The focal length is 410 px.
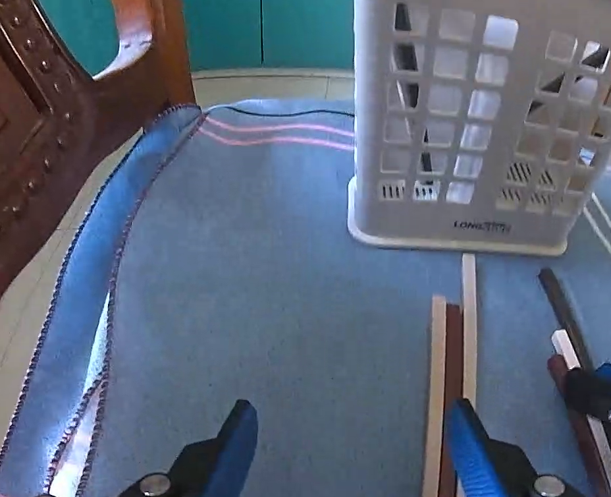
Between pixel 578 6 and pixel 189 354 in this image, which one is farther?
pixel 189 354

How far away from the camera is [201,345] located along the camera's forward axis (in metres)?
0.171

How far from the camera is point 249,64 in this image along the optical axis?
1.423 m

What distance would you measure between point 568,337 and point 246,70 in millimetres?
1509

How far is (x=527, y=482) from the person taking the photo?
0.066m

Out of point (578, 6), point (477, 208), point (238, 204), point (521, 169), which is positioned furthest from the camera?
point (238, 204)

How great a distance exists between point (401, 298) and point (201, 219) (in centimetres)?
11.6

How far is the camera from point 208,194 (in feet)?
0.761

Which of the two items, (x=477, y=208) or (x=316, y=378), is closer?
(x=316, y=378)

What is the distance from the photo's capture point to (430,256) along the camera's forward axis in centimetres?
21.0

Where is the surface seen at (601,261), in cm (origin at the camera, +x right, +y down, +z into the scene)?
(17.7, 0.1, 19.7)

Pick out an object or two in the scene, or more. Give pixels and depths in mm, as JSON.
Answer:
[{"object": "white slotted utensil holder", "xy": [486, 100], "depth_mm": 150}]

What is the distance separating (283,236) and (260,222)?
17 mm

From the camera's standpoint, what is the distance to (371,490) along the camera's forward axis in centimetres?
12.8

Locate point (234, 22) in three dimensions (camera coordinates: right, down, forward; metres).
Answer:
(-0.275, -0.828, 1.295)

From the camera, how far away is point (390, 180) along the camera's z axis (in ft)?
0.621

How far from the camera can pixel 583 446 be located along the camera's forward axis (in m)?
0.126

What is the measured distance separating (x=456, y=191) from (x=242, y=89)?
132.4cm
